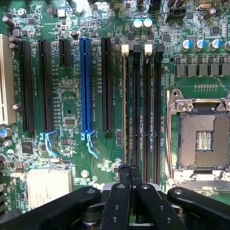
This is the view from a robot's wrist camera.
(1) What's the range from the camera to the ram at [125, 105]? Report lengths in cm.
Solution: 18.4 cm
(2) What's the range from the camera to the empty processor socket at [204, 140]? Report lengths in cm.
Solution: 18.6 cm
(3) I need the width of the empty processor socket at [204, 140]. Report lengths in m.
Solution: 0.048 m
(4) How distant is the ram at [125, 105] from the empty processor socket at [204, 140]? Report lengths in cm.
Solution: 8.6 cm
